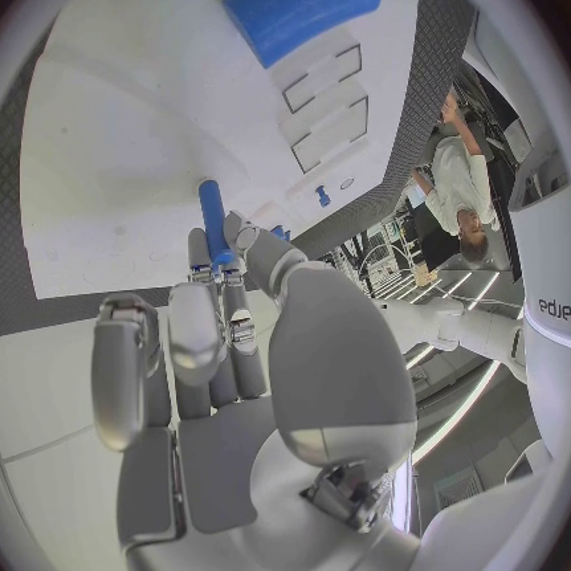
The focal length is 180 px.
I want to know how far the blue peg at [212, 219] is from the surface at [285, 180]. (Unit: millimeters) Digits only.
97
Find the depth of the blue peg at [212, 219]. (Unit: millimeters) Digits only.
115
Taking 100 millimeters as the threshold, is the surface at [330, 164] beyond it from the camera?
yes
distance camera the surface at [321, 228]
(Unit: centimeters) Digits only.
39.9
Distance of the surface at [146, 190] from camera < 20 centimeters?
yes
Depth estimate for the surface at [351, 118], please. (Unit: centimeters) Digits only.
11.3
